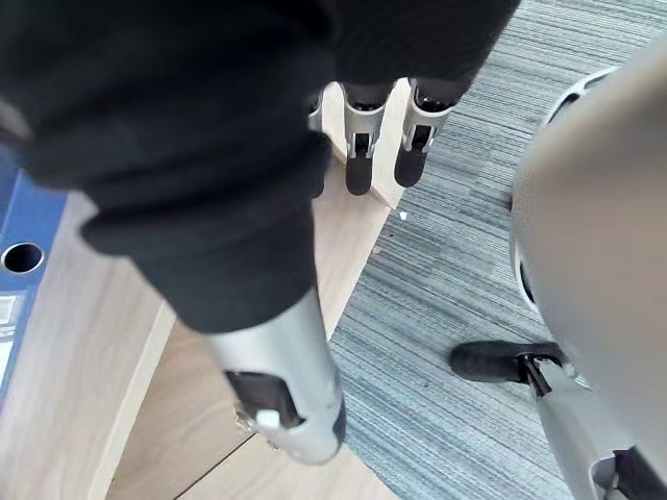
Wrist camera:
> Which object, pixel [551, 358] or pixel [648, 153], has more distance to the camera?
Pixel [551, 358]
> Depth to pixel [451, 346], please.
57.6 cm
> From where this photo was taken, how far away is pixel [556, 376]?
46.6 cm
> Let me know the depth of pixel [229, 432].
45.8 cm
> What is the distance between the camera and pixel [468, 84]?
10.8 cm
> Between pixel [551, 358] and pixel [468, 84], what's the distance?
55.4 cm
